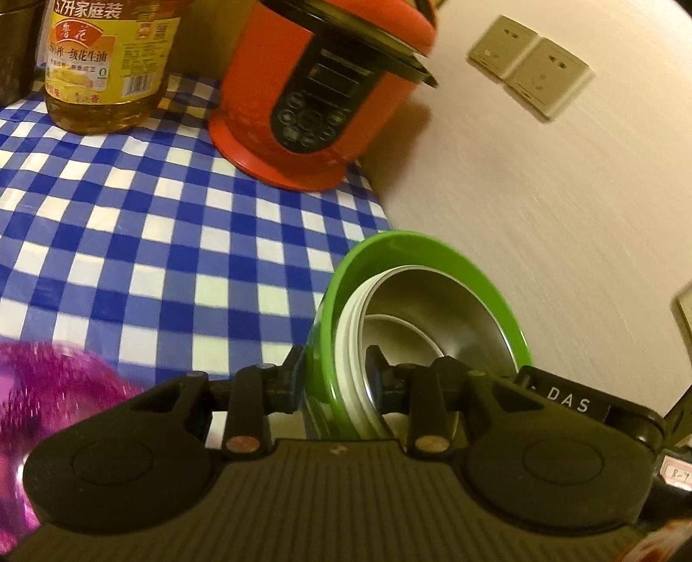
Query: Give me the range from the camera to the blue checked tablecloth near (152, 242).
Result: 24.2 cm
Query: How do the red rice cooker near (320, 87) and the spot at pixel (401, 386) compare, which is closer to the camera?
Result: the spot at pixel (401, 386)
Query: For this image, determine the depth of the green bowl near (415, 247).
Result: 18.1 cm
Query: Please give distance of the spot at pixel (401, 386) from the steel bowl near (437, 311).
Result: 10.0 cm
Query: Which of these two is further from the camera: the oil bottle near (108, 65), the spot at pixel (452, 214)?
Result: the spot at pixel (452, 214)
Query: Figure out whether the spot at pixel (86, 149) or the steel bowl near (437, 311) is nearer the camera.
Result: the steel bowl near (437, 311)
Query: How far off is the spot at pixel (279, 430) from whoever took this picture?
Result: 20.2 cm
